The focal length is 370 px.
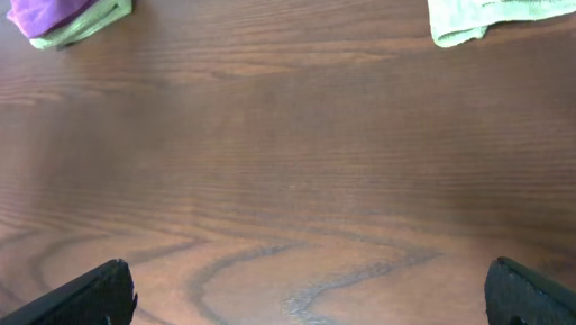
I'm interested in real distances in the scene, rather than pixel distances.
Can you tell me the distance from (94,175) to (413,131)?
35.6 cm

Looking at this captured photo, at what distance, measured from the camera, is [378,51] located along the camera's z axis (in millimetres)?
346

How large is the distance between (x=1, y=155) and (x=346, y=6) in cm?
51.0

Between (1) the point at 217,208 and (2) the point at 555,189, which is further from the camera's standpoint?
(1) the point at 217,208

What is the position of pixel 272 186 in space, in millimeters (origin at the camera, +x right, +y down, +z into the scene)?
(-14, 21, 331)

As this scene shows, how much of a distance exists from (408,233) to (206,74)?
28.9 centimetres

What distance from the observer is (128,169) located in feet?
1.35

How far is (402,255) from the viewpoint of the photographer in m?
0.26

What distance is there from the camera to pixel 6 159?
1.693 feet

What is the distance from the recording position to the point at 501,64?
11.51 inches

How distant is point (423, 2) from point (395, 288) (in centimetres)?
26.9

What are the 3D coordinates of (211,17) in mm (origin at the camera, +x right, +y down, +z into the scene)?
(-98, -186, 469)

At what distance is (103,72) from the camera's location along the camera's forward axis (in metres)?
0.51

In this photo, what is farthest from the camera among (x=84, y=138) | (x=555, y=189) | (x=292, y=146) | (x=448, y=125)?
(x=84, y=138)

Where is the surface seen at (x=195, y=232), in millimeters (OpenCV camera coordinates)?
(-85, 65, 343)

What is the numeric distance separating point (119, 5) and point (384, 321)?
0.54 meters

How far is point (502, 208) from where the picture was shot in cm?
25.0

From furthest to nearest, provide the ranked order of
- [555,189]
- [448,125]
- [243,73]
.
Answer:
[243,73] → [448,125] → [555,189]

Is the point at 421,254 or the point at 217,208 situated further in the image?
the point at 217,208

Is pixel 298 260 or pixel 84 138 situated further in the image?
pixel 84 138

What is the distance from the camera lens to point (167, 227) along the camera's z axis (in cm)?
35.8

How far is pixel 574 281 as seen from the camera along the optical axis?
0.714 ft

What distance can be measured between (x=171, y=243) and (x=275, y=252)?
0.359 feet
